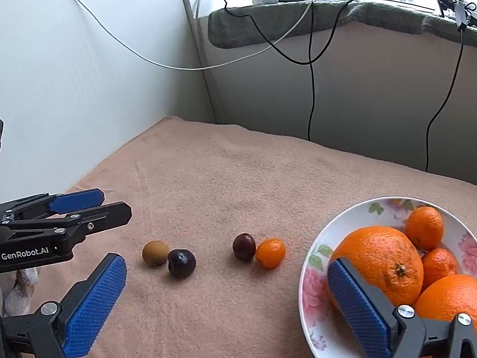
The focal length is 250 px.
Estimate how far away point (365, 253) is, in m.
0.130
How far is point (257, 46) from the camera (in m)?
0.414
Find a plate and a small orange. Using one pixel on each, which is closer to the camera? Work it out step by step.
Plate: at (333, 344), depth ≈ 12.6 cm
Small orange: at (271, 252), depth ≈ 19.9 cm
Compare the depths: 12.6 < 19.9
Answer: plate
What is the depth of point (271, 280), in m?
0.197
